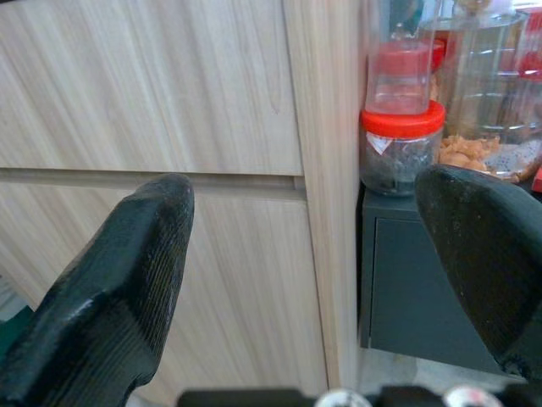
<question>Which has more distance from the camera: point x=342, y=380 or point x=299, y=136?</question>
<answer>Looks like point x=342, y=380.</answer>
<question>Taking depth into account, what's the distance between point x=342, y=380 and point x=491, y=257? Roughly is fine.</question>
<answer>roughly 0.44 m</answer>
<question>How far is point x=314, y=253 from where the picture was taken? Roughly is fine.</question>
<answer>I'd estimate 0.31 m.</answer>
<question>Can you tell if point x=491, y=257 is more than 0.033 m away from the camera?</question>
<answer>Yes.</answer>
